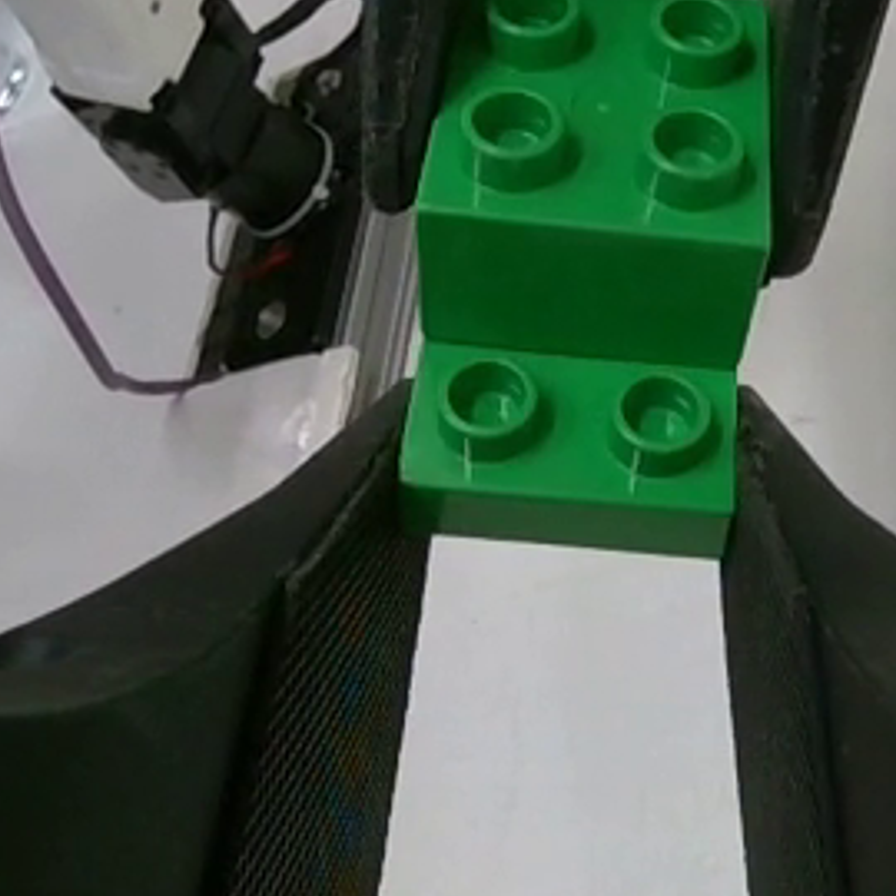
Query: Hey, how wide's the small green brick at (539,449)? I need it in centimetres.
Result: 1.7 centimetres
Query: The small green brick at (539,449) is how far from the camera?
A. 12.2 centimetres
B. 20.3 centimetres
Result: A
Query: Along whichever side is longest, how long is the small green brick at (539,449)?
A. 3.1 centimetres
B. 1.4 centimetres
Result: A
